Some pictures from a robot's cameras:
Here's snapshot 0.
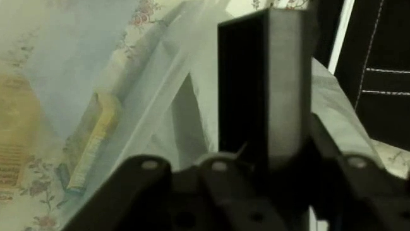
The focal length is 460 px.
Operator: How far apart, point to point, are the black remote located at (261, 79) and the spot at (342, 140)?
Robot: 23.3 cm.
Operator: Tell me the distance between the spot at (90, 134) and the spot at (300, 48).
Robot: 35.7 cm.
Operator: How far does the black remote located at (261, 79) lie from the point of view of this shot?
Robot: 13.7 cm.
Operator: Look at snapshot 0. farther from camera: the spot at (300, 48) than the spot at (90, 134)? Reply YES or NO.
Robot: NO.
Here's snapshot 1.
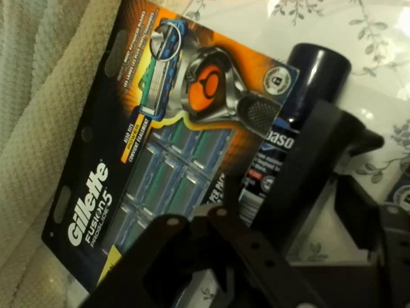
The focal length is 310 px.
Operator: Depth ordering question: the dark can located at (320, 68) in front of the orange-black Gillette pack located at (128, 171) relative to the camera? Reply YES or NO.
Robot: YES.
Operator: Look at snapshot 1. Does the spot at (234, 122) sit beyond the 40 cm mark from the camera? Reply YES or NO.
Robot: NO.
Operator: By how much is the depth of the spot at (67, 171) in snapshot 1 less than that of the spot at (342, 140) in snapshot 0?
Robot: 11.3 cm.
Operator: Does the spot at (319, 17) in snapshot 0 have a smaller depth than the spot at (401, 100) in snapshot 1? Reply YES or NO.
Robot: NO.
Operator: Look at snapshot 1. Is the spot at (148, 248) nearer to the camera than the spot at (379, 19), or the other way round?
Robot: The spot at (148, 248).
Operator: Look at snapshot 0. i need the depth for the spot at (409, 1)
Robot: 47.3 cm.
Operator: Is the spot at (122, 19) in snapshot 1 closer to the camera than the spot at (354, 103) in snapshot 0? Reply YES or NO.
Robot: YES.
